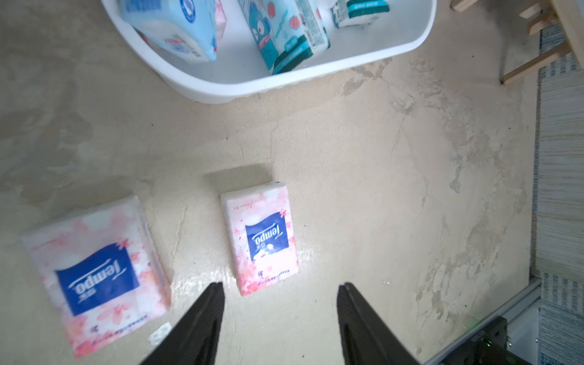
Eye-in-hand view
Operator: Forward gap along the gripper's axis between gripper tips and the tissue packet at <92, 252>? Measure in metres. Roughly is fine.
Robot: 0.02 metres.
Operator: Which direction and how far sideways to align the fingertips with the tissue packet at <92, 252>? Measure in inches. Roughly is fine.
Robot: 4 inches left.
